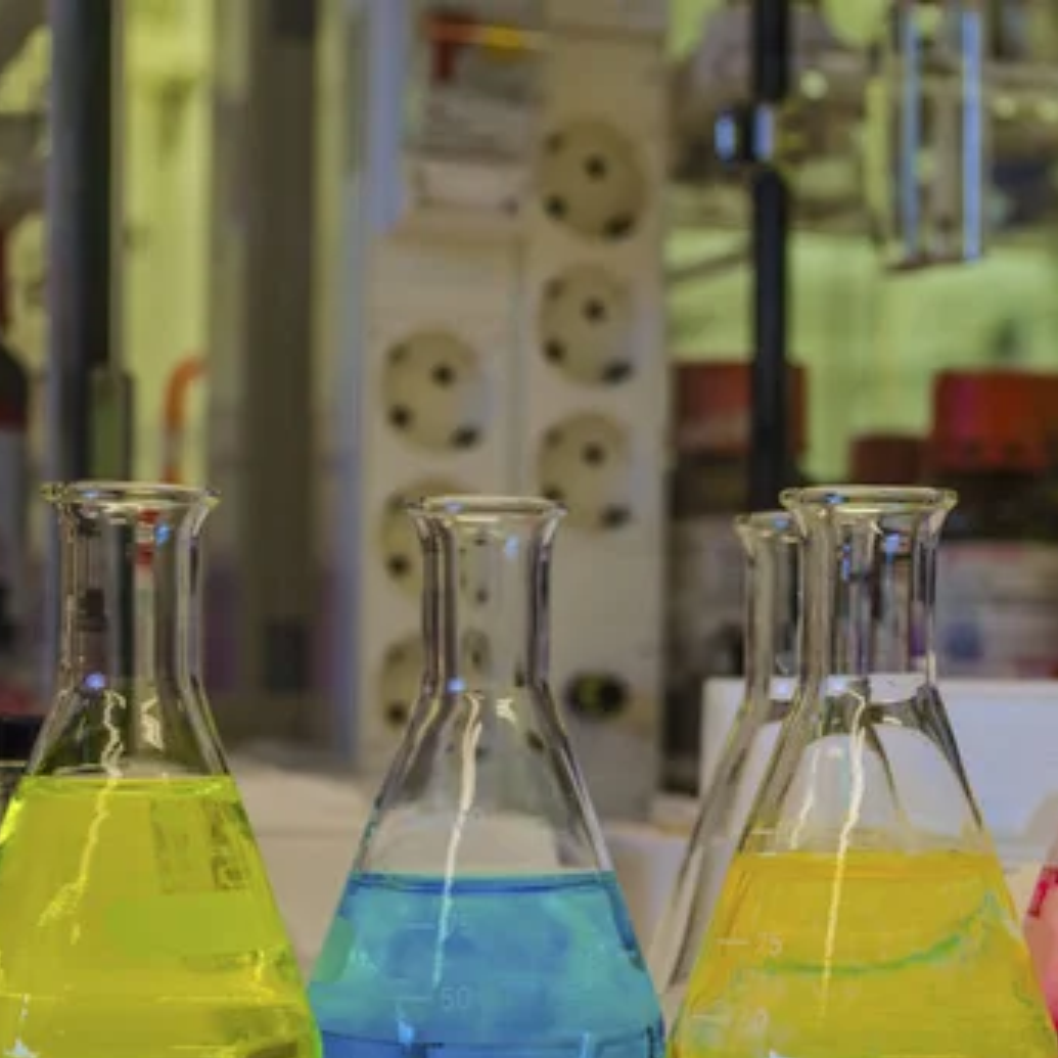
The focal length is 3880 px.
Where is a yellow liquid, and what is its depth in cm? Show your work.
Position in the image: (863, 1013)
Edges: (679, 1016), (1047, 1013)
Size in pixels = √((1047 − 679)² + (1016 − 1013)²) = 368 px
Real size ≈ 5.9 cm
Distance = focal length × real size ÷ size in pixels = 3880 × 5.9 ÷ 368 = 62.2 cm
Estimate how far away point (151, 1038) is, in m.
0.61
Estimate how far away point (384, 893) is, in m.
0.66
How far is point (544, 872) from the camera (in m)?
0.66
